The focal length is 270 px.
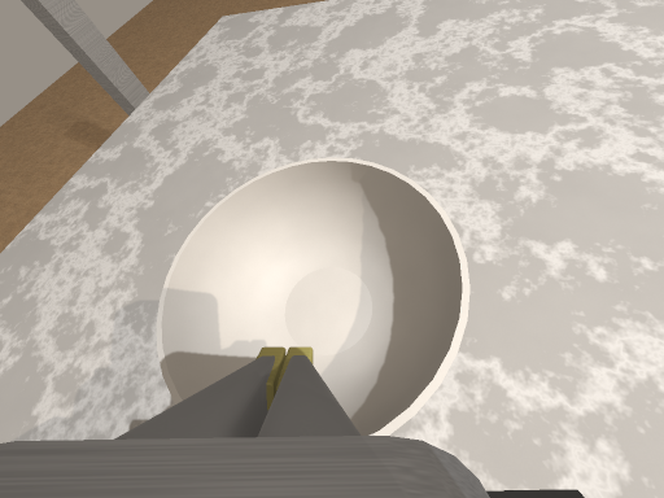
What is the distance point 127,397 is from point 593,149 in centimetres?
39.4

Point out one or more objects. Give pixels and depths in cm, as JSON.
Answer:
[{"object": "bowl", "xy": [322, 287], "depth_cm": 20.1}]

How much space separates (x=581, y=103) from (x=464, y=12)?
0.217m

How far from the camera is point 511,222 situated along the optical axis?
19.8cm

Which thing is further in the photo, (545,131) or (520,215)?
(545,131)

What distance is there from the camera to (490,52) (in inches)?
11.81

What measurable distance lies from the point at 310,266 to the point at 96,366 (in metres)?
0.185

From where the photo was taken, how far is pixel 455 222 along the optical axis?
0.681 feet

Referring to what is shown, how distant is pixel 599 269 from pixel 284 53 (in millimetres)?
449

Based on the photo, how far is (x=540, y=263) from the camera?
0.179 m

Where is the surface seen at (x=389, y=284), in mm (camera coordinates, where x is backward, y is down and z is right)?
(-186, 24, 39)

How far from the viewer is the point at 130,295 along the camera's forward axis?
0.796 feet

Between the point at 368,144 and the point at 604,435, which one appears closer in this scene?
the point at 604,435

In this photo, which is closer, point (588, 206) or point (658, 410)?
point (658, 410)

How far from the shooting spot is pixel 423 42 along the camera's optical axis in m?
0.339

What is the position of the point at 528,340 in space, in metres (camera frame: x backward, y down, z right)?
(-0.160, 0.053, 0.115)

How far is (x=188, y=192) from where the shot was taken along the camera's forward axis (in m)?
0.295

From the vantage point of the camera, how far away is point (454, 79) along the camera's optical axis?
29.1 cm
